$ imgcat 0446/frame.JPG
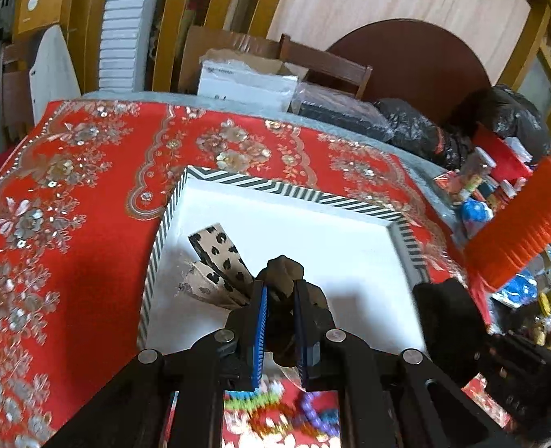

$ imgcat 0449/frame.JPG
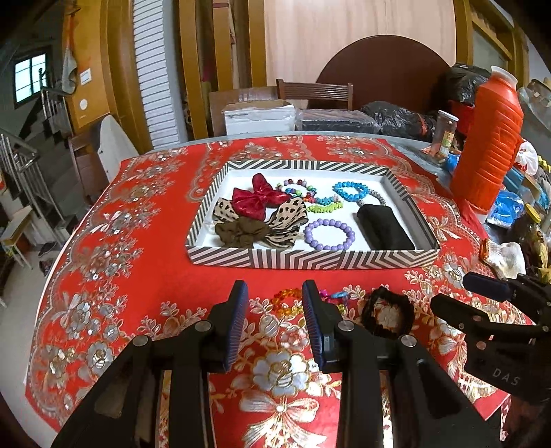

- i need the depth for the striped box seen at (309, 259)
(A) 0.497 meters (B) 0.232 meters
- B
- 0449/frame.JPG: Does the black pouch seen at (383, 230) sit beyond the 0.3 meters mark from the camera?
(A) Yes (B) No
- B
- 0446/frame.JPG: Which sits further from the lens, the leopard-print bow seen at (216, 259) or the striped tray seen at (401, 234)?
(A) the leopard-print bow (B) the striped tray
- B
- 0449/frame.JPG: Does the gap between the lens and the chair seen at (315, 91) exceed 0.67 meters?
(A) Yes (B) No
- A
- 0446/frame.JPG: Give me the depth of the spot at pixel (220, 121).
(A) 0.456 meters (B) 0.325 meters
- A
